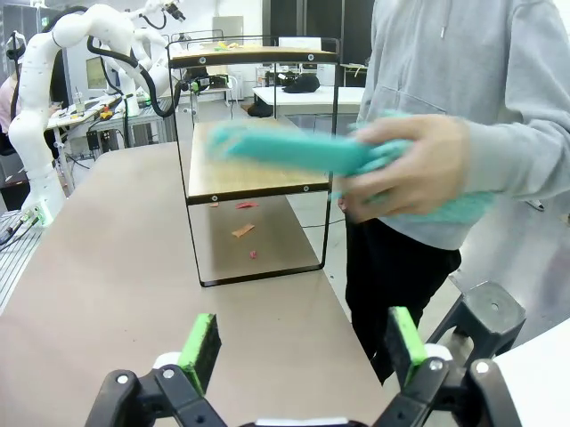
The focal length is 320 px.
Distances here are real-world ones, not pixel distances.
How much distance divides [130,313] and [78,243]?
27.1cm

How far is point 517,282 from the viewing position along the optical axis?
5.280ft

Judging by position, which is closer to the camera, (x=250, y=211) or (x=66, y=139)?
(x=250, y=211)

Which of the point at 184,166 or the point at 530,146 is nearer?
the point at 530,146

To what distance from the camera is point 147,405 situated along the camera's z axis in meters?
0.08

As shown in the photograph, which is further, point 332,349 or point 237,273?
point 237,273

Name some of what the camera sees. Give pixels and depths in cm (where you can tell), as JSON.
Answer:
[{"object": "shelf", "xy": [241, 178], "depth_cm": 46.5}, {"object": "duster", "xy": [294, 151]}]

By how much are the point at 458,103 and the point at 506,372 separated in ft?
1.38

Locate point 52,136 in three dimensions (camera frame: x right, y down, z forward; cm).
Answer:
(-195.4, -71.5, 214.0)

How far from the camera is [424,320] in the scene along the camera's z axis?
1419mm

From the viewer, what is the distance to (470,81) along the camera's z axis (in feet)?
1.34

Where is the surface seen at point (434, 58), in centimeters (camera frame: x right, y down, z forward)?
(25.1, -27.3, 44.7)

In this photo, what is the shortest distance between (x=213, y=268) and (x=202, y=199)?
160 millimetres

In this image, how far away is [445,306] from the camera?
1.48 m

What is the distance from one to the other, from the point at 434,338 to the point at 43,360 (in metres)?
1.30

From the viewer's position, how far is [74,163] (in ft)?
7.37

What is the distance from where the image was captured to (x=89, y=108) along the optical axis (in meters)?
2.38

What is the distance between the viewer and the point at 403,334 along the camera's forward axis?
112mm
